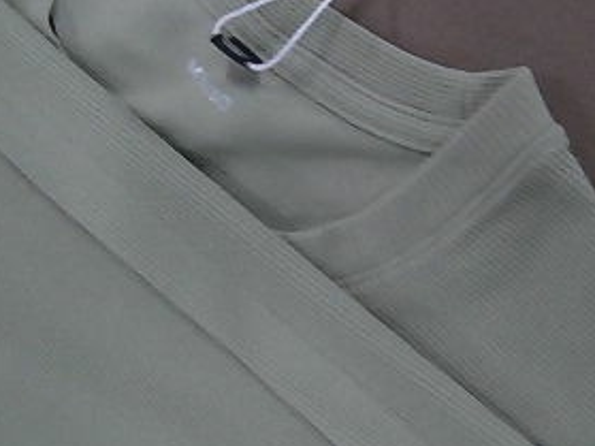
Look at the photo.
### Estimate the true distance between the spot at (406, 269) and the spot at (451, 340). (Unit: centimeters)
2.5 cm

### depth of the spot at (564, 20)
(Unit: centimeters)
28.1 cm

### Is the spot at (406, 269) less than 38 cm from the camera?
yep

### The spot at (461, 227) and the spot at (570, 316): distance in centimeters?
4.1 cm

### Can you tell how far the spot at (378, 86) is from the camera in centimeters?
30.2 cm

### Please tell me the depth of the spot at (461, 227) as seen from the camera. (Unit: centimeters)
29.4 cm

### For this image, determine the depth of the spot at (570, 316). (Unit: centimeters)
28.2 cm

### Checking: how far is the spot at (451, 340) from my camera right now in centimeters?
29.6 cm

